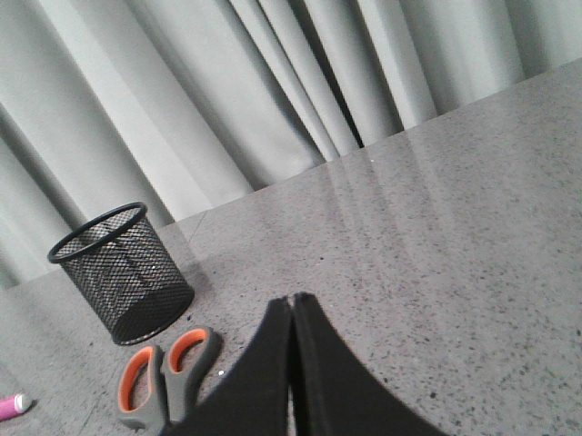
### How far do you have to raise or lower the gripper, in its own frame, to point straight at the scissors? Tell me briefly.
Approximately 5.5 inches down.

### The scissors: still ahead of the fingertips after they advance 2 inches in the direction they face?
Yes.

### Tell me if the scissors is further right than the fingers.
No.

